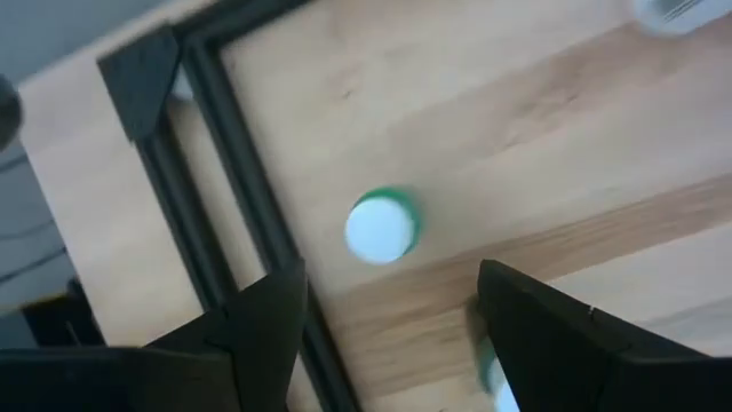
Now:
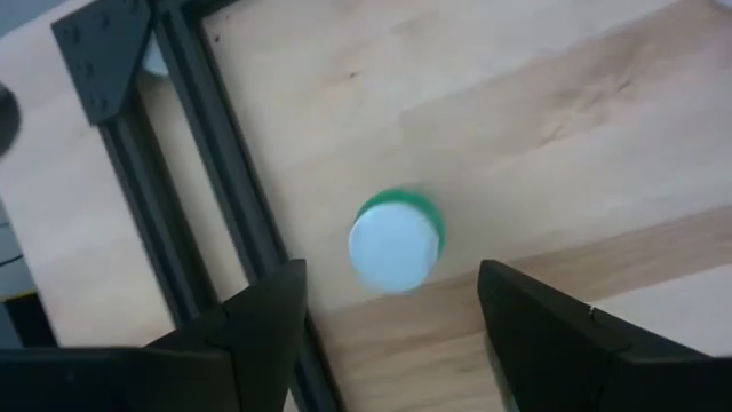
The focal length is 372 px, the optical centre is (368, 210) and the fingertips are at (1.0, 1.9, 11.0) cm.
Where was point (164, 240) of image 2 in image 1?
[192, 238]
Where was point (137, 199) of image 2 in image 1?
[170, 204]
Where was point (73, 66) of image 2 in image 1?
[115, 94]
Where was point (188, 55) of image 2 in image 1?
[210, 81]
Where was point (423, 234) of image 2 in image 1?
[402, 224]
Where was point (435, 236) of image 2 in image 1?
[412, 225]
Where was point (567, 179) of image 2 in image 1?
[529, 175]
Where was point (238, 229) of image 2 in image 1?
[256, 227]
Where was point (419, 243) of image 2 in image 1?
[399, 232]
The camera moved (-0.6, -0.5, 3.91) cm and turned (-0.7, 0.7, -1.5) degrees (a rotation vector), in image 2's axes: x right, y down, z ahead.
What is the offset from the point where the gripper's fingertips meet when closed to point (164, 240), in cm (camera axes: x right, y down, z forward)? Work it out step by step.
Match in image 1: (192, 238)
Lens distortion: small
Without the rotation = (192, 238) rotated by (0.7, -0.7, 1.5) degrees = (186, 229)
Parallax in x = 186 - 164 = 22 px
Pixels from centre = 186 - 368 = -182 px
Depth = (focal length * move right - pixels from centre * move ahead) / parallax = (372 * (-0.6) - (-182) * 3.91) / 22 = (-223.2 - (-711.62)) / 22 = 488.42 / 22 = 22.2 cm
Right of the camera = (x - centre x) * depth / focal length = (164 - 368) * 22.2 / 372 = -12.2 cm
Down from the camera = (y - centre y) * depth / focal length = (240 - 210) * 22.2 / 372 = 1.8 cm
From the fingertips = (right, down, depth) - fingertips = (-12.2, 1.8, 22.2) - (1.0, 1.9, 11.0) = (-13.2, -0.1, 11.2) cm
Between the fingers? no
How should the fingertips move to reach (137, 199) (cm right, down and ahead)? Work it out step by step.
Match in image 1: (170, 204)
Lens distortion: small
Without the rotation = (170, 204) rotated by (0.7, -0.7, 1.5) degrees = (164, 194)
Parallax in x = 164 - 137 = 27 px
Pixels from centre = 164 - 368 = -204 px
Depth = (focal length * move right - pixels from centre * move ahead) / parallax = (372 * (-0.6) - (-204) * 3.91) / 27 = (-223.2 - (-797.64)) / 27 = 574.44 / 27 = 21.3 cm
Right of the camera ≈ -13.4 cm
Down from the camera ≈ -0.6 cm
From the fingertips = (right, down, depth) - fingertips = (-13.4, -0.6, 21.3) - (1.0, 1.9, 11.0) = (-14.4, -2.5, 10.3) cm
Between the fingers? no
